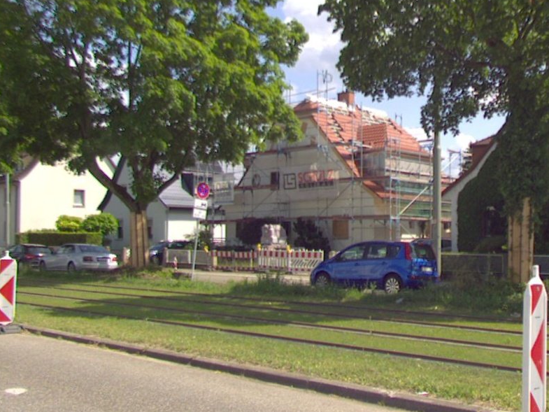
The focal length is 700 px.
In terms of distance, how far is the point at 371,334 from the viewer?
37.0 feet

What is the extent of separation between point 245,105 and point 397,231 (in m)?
15.1

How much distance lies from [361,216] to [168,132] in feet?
44.3

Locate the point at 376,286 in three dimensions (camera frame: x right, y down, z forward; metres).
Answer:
(2.82, 2.14, 18.92)

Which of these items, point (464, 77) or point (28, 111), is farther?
point (28, 111)

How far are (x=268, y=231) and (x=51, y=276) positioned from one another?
11680mm

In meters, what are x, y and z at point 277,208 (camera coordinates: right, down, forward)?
(0.31, 0.14, 42.35)

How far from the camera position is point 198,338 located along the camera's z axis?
11.0 meters

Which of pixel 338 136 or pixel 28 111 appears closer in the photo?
pixel 28 111

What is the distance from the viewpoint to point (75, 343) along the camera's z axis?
1051 cm

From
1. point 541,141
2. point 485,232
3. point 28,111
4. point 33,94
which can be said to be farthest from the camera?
point 485,232

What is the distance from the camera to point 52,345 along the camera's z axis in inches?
413

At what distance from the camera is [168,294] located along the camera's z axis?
21.1 m

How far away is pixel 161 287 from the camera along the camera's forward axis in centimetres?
2347

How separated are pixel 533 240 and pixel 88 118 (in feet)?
57.8

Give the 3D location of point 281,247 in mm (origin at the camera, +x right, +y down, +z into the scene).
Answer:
(461, 2119, 37256)

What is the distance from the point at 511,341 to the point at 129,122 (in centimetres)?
1749

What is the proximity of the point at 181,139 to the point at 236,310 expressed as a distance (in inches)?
538

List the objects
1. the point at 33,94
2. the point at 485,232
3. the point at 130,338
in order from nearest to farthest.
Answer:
the point at 130,338
the point at 33,94
the point at 485,232

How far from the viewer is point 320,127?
4029 centimetres

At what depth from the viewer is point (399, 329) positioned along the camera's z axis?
39.2 ft

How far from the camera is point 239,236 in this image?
1622 inches

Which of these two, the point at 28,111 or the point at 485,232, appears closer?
the point at 28,111
